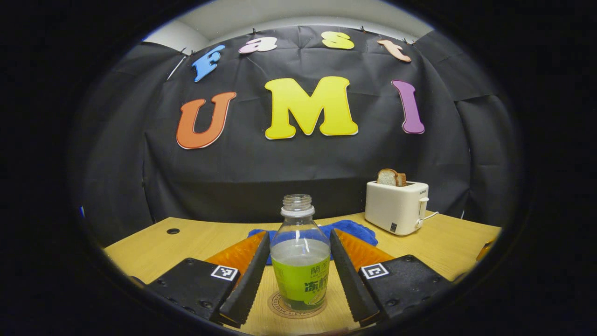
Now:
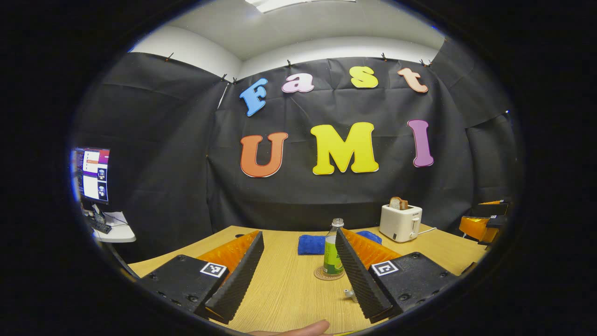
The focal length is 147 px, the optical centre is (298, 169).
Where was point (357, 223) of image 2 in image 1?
[333, 209]
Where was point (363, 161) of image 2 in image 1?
[337, 120]
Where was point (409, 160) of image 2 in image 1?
[397, 123]
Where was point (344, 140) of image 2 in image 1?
[310, 94]
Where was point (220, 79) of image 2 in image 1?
[178, 52]
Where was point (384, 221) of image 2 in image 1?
[371, 205]
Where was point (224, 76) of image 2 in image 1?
[182, 50]
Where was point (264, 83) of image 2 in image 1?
[221, 49]
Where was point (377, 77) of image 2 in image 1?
[353, 42]
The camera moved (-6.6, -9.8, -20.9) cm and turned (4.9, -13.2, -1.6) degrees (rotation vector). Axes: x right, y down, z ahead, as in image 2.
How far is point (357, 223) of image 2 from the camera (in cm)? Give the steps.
In image 1: (333, 209)
Lens distortion: too large to triangulate
Estimated depth ≈ 64.3 cm
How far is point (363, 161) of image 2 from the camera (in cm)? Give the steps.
In image 1: (337, 120)
Lens distortion: too large to triangulate
Estimated depth ≈ 65.1 cm
